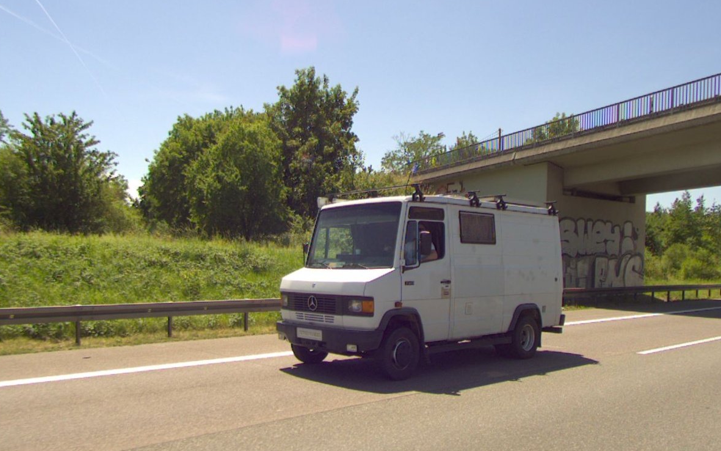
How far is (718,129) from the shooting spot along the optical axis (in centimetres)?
2307

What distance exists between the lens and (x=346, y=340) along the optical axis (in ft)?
28.2

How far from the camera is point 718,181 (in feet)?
104

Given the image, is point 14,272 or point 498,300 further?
point 14,272

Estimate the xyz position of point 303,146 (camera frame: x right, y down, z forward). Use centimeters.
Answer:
(-357, -467, 3798)

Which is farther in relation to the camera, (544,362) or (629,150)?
(629,150)

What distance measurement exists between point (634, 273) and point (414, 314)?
1193 inches

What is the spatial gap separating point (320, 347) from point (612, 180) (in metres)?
29.1

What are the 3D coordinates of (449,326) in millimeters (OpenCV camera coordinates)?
(1287, 1426, 8959)

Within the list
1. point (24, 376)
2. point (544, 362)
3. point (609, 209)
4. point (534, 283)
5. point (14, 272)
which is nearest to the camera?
point (24, 376)

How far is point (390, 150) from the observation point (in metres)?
70.9

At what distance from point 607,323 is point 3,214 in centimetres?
2682

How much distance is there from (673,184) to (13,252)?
31.0m

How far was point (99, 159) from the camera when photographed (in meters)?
30.7

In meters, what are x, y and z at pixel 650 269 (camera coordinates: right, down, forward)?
(18.79, 2.84, 40.89)

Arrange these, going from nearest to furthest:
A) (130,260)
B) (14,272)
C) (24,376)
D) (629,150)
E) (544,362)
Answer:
(24,376), (544,362), (14,272), (130,260), (629,150)

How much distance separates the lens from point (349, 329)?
8.39 metres

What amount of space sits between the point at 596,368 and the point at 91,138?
28.1m

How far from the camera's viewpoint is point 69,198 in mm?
30383

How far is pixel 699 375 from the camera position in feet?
28.3

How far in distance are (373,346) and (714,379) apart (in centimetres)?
451

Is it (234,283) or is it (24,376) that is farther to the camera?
(234,283)

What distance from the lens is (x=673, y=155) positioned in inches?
1001
